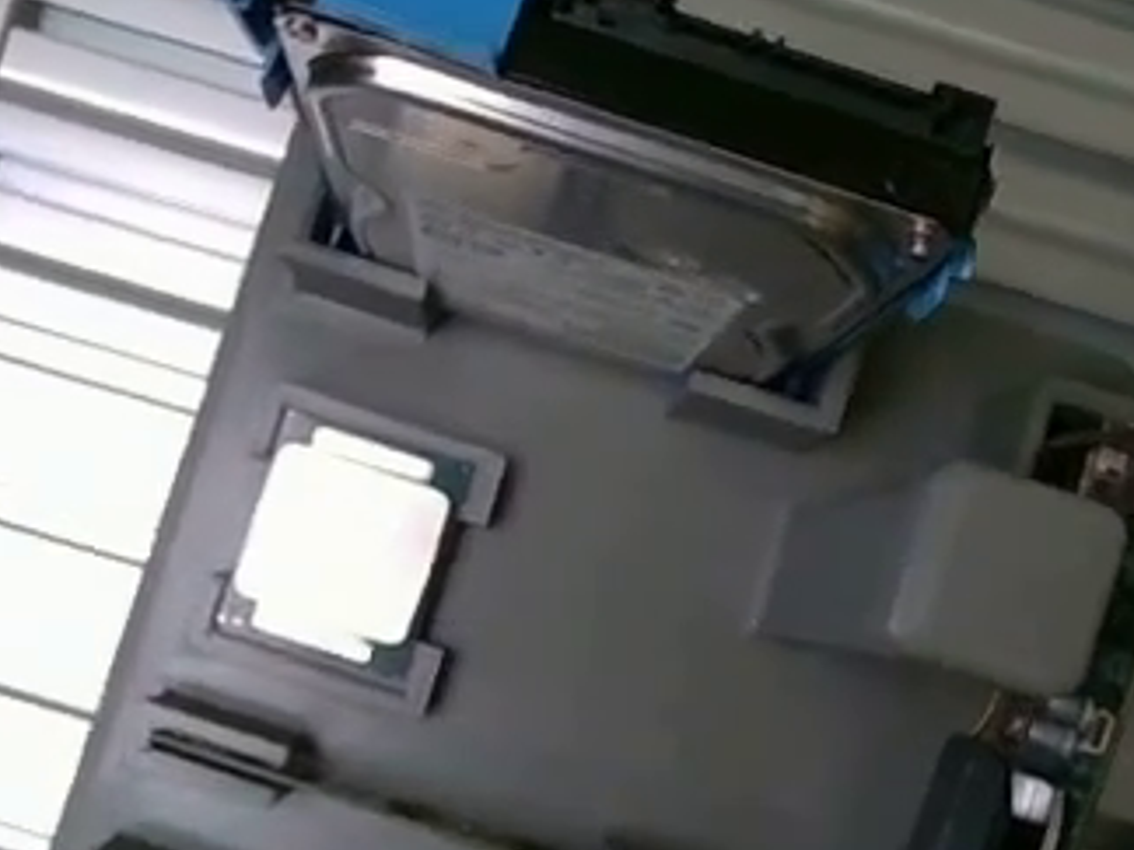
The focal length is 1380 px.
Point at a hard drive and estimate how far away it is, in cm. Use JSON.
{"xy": [638, 183], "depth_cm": 19.5}
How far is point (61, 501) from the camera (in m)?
0.342
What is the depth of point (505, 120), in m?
0.190
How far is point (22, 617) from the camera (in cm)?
33.9
